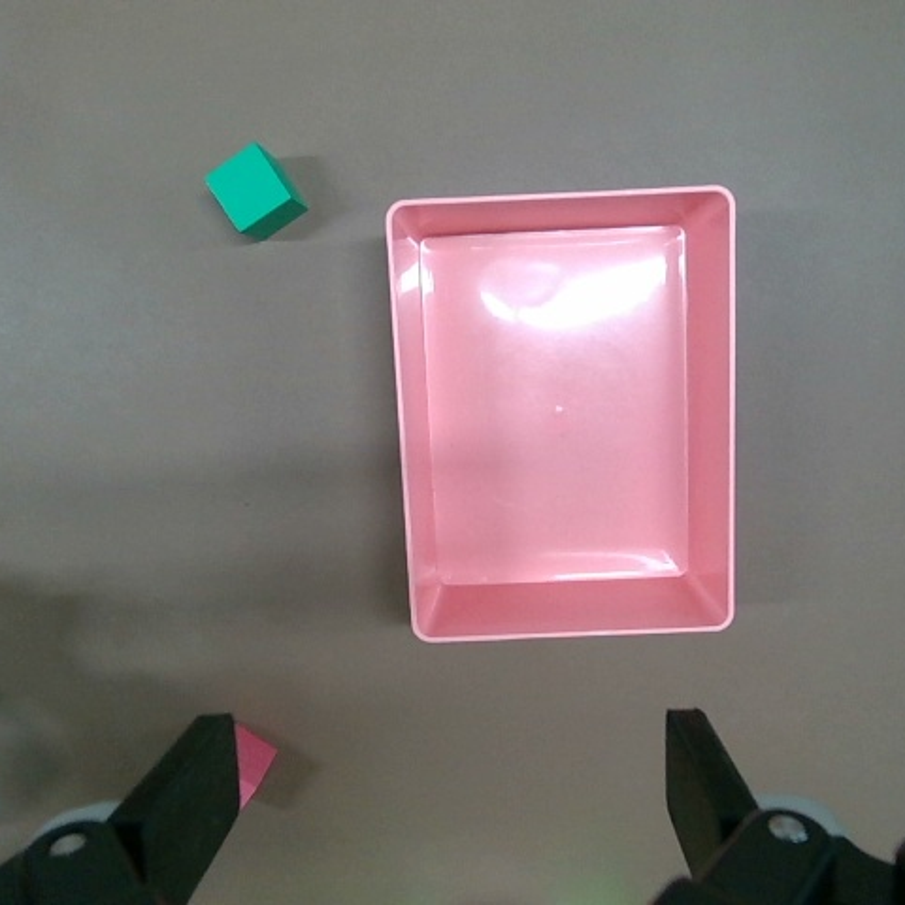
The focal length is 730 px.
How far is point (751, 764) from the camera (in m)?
0.672
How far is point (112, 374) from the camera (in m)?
0.625
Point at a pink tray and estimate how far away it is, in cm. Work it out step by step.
Pixel: (709, 406)
Edge pixels: (398, 422), (733, 408)
Apparent size = √((733 − 398)² + (422 − 408)²) = 335 px
Real size ≈ 24.8 cm
Depth = focal length × real size / apparent size = 730 × 24.8 / 335 = 54.0 cm
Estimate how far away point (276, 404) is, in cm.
62.7
